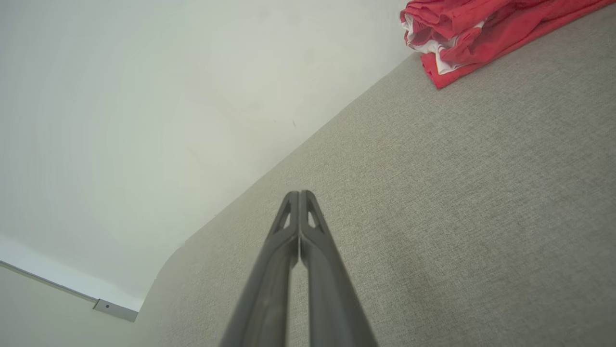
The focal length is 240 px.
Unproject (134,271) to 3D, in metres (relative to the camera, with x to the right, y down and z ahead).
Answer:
(-0.679, 0.314, 0.916)

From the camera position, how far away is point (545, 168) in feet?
0.507

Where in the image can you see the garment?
(471, 33)

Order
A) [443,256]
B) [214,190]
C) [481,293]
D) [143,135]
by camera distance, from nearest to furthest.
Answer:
[481,293] → [443,256] → [143,135] → [214,190]

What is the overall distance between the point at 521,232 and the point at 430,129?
0.463 ft

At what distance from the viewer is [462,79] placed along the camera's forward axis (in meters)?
0.264

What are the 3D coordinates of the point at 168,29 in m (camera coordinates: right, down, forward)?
(-0.296, -0.348, 0.493)

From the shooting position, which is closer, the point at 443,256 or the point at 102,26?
the point at 443,256

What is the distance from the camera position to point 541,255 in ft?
0.431

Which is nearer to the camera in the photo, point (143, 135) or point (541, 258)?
point (541, 258)

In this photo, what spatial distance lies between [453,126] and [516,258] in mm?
141

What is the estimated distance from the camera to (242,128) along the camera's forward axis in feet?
2.026

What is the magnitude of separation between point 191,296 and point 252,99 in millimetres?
447

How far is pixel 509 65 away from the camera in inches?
8.95

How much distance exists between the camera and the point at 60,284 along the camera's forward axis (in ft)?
3.059

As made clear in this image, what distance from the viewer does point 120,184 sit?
70.1 centimetres

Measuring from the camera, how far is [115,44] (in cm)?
49.9
